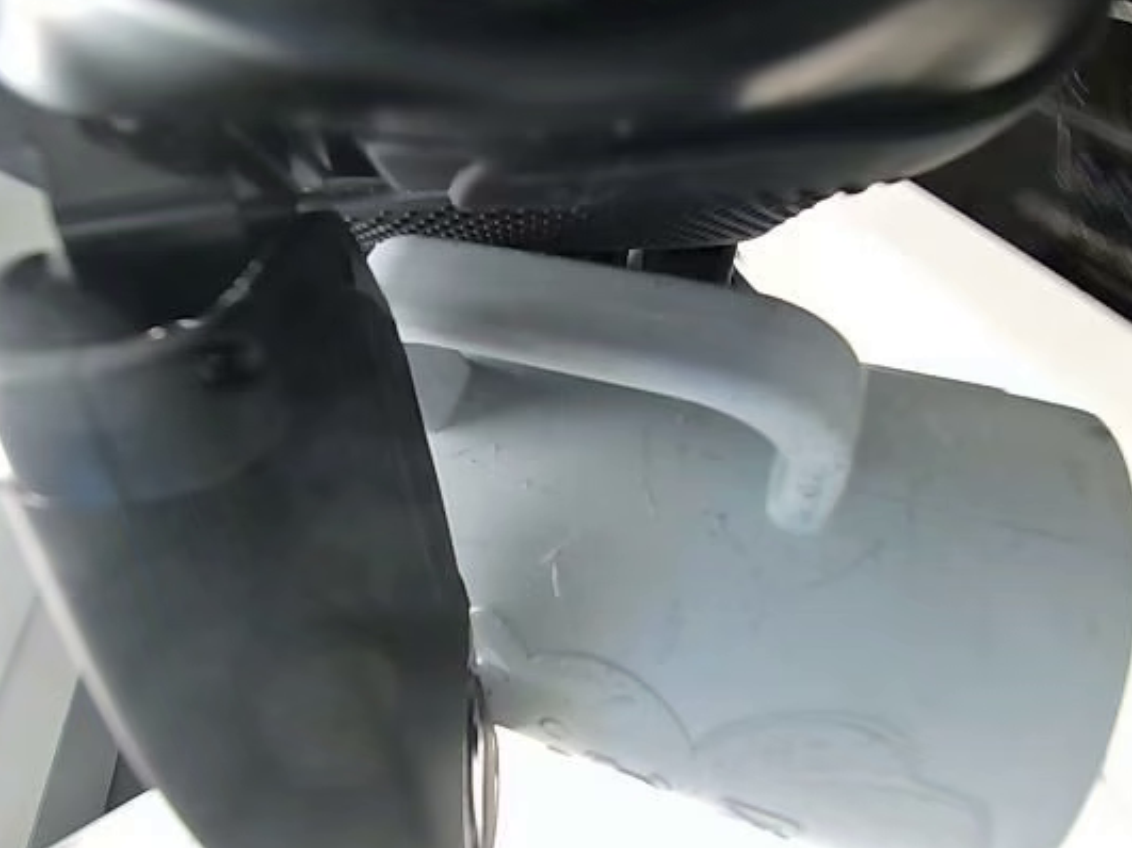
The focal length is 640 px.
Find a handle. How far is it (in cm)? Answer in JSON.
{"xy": [751, 356], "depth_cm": 6.6}
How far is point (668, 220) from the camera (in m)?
0.072
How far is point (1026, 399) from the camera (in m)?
0.089
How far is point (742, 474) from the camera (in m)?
0.080
